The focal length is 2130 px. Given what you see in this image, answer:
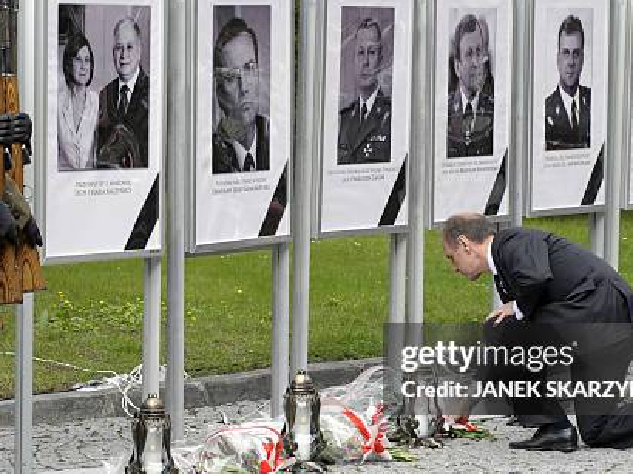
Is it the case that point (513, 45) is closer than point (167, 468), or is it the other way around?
point (167, 468)

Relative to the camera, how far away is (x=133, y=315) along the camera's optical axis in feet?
47.3

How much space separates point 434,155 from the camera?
36.4ft

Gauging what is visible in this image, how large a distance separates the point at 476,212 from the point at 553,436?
1382 millimetres

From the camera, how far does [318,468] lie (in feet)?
31.6

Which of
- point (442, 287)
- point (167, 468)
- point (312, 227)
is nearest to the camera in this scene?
point (167, 468)

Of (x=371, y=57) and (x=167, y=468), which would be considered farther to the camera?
(x=371, y=57)

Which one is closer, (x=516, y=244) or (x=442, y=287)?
(x=516, y=244)

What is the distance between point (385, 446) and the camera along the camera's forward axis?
1002 cm

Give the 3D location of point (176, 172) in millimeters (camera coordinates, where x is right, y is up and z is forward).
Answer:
(-647, 300, 9872)

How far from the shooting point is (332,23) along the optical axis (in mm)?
10461

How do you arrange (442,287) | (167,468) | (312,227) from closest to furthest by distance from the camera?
(167,468), (312,227), (442,287)

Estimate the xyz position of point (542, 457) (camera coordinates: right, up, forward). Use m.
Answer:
(1.07, -1.04, 10.10)

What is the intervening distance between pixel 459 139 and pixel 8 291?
374 cm

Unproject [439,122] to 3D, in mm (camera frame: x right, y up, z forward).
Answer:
(638, 594, 11112)

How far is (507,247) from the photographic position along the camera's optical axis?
33.8ft

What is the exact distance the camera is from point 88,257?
30.5ft

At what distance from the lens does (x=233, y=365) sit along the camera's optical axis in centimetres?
1234

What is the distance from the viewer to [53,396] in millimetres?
11077

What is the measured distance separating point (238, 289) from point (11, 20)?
27.2ft

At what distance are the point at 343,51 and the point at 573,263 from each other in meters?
1.54

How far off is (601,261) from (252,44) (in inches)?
81.0

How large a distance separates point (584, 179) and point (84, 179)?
12.5ft
